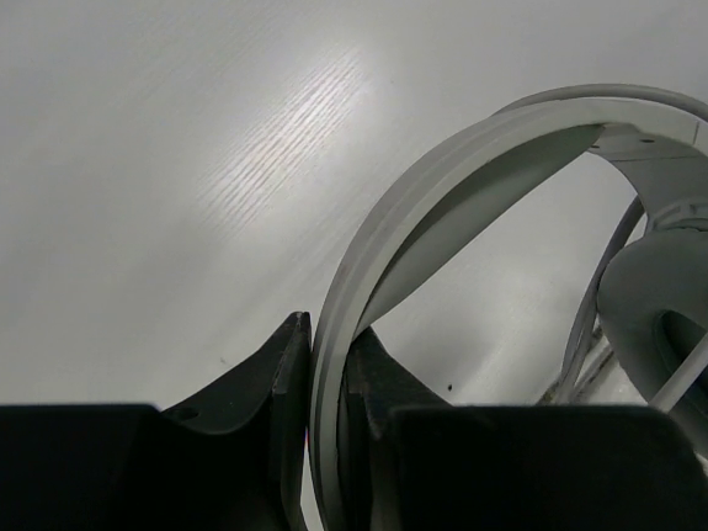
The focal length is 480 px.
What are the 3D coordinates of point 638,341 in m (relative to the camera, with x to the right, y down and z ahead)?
(0.109, 0.029, 0.184)

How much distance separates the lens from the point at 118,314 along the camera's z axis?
1.114 ft

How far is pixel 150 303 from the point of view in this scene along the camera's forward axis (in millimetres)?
342

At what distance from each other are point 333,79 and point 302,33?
43 millimetres

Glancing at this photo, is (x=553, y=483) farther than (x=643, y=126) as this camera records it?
No

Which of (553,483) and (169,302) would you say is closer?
(553,483)

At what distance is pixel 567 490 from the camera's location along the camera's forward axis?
3.0 cm

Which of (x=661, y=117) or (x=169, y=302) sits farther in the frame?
(x=169, y=302)

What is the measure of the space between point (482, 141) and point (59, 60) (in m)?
0.364

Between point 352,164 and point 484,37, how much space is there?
0.489ft

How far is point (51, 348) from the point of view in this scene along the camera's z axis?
333mm

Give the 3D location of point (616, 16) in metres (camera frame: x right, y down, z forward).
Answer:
(0.214, -0.203, 0.394)

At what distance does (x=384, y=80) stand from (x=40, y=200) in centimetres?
27.0

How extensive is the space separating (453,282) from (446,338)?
42 millimetres

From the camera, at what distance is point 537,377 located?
1.183 feet

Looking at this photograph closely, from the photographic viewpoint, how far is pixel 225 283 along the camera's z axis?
1.142 ft

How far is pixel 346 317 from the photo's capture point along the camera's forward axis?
0.111 meters

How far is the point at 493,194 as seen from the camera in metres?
0.124

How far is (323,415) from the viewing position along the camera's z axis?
112mm

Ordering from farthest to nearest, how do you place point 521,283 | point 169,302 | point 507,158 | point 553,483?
point 521,283, point 169,302, point 507,158, point 553,483

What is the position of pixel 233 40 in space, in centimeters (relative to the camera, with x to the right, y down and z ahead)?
(-9.2, -17.2, 36.6)

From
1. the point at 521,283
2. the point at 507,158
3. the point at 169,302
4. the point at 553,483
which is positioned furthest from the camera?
the point at 521,283

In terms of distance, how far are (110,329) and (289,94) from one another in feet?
0.712
